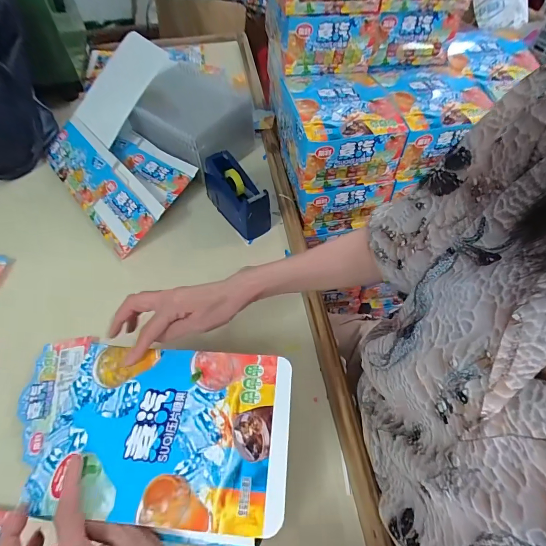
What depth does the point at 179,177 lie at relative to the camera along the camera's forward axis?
588mm

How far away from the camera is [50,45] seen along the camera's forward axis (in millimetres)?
656

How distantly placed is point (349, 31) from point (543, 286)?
545mm

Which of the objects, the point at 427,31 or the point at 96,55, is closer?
the point at 427,31

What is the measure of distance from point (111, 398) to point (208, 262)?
290mm

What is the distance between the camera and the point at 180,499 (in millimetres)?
264

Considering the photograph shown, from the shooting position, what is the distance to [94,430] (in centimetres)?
30.1

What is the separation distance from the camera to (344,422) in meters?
0.389

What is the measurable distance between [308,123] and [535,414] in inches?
17.20

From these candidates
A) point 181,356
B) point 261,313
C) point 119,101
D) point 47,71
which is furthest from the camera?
point 119,101

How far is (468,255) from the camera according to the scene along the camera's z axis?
0.241 meters

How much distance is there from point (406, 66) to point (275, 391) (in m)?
0.604

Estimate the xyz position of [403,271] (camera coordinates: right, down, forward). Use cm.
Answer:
(13.0, -0.1, 33.1)

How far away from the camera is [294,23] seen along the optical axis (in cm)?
51.0

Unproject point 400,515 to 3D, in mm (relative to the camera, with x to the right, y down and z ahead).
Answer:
(104, 198, 272)

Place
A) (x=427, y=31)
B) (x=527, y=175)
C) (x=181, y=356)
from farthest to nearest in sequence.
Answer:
(x=427, y=31), (x=181, y=356), (x=527, y=175)

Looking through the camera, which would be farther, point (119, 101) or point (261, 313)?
point (119, 101)

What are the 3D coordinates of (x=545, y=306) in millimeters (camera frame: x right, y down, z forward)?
(120, 15, 147)

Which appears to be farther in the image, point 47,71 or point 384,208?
point 47,71

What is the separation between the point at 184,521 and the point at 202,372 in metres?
0.123

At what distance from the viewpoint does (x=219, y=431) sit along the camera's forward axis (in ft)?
0.979

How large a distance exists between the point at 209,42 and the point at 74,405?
1.021m

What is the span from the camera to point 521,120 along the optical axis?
0.671 feet
